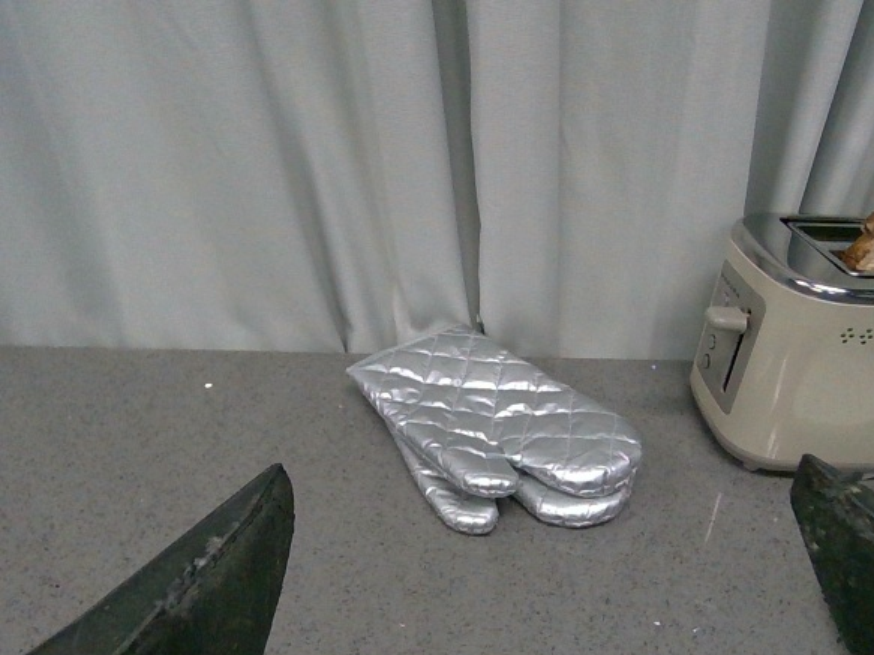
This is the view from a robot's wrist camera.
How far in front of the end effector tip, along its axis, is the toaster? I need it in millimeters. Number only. 311
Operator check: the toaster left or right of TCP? right
